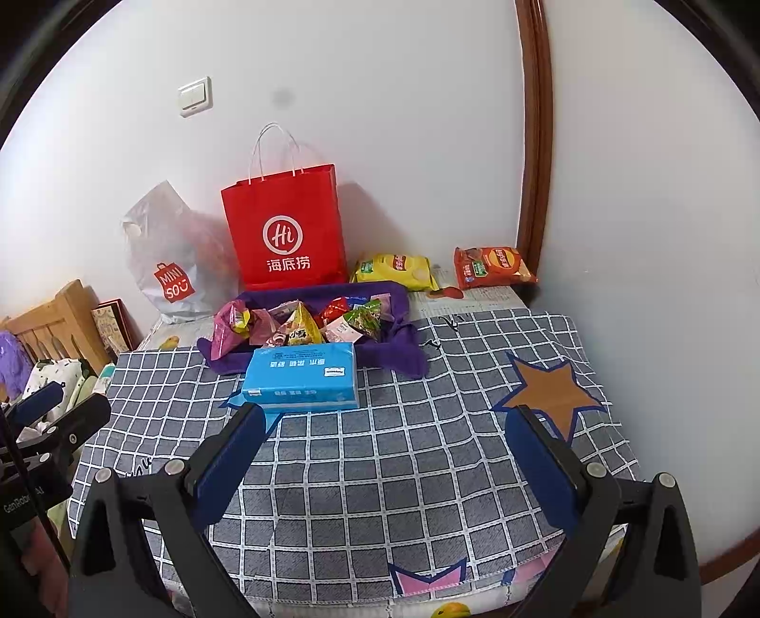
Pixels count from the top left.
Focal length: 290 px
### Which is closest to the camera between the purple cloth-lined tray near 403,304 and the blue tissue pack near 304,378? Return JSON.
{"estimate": "blue tissue pack"}

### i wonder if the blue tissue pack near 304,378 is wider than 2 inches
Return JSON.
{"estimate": true}

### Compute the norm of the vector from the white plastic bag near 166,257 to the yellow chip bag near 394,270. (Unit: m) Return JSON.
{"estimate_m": 0.502}

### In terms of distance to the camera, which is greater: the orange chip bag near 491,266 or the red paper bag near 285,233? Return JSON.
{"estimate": "orange chip bag"}

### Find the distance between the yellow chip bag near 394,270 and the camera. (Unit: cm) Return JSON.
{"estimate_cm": 63.4}

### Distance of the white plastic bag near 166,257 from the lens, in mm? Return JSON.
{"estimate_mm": 470}

